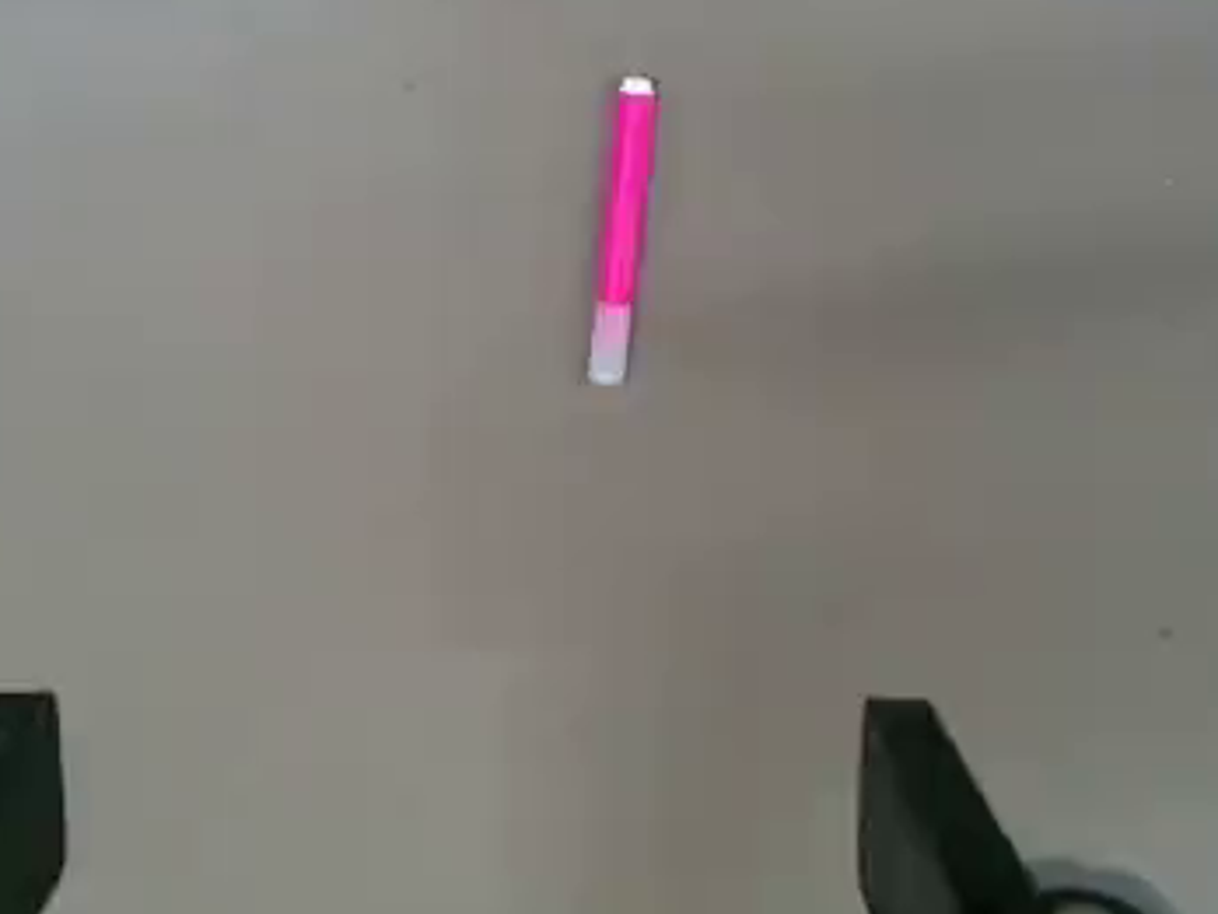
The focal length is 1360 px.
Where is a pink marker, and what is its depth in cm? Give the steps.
Pixel: (642, 103)
Opposite edges: (607, 385), (641, 78)
Apparent span = √((641 - 607)² + (385 - 78)²) = 309 px
Actual span ≈ 13.1 cm
Distance = focal length × actual span / apparent span = 1360 × 13.1 / 309 = 57.7 cm
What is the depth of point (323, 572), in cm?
61.9
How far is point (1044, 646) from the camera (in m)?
0.629
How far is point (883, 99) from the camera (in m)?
0.578
